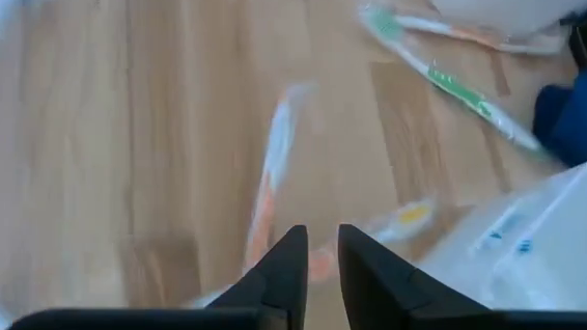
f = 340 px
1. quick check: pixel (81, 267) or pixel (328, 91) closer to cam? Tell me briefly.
Looks like pixel (81, 267).
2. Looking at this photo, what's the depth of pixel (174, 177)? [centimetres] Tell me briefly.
Pixel (174, 177) sits about 18.8 cm away.
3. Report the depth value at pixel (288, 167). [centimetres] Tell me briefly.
Pixel (288, 167) sits about 20.8 cm away.
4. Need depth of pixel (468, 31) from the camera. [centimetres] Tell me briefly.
Depth: 29.0 cm.
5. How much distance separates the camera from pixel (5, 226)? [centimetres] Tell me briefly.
That's 15.9 cm.
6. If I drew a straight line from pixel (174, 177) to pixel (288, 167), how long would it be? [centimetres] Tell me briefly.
It's about 6.7 cm.
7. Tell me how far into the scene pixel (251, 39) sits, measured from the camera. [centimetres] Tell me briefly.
Its depth is about 22.8 cm.
